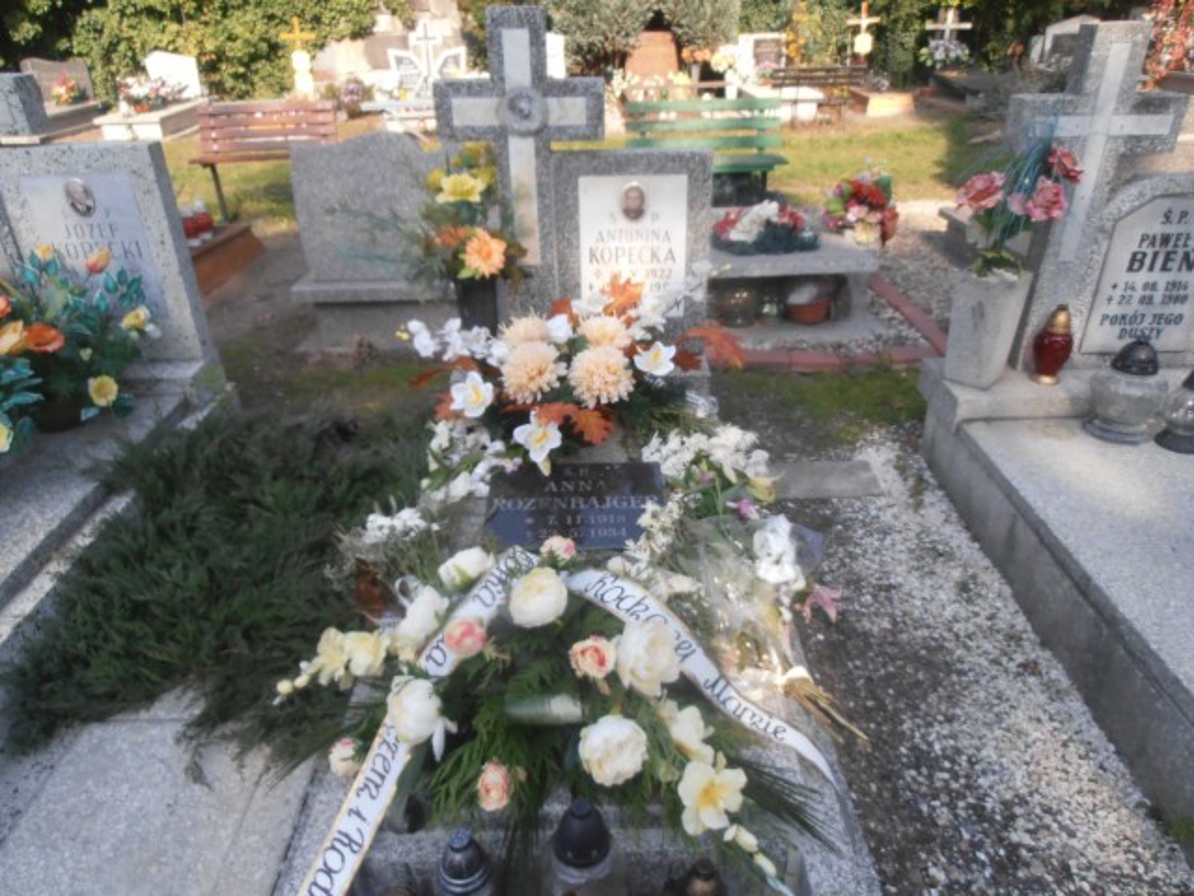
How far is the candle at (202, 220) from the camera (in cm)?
473.5
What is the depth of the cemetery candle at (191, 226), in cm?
509.9
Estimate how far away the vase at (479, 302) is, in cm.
295.5
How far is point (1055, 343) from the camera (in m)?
2.482
